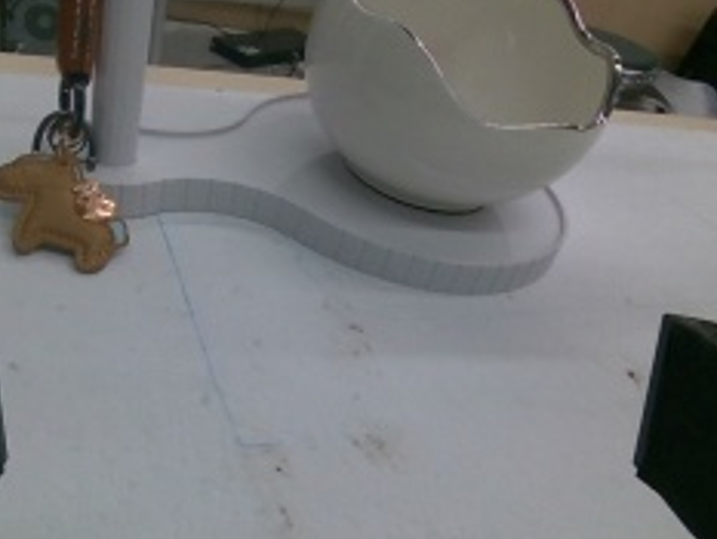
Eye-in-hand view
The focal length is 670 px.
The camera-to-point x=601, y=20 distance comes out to 117.5 inches.
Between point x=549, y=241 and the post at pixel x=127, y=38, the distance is 8.1 inches.
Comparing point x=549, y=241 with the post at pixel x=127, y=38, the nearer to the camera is the post at pixel x=127, y=38.
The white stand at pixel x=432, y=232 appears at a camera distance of 11.9 inches.
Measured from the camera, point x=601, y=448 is 9.5 inches away.
